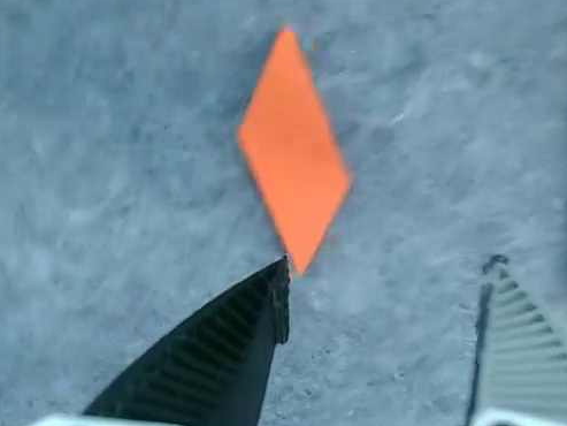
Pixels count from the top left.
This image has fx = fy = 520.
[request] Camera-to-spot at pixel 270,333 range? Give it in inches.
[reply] 4.7 inches.
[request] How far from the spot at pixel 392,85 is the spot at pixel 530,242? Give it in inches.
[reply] 2.7 inches.
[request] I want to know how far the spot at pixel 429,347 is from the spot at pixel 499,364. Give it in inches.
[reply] 3.9 inches.
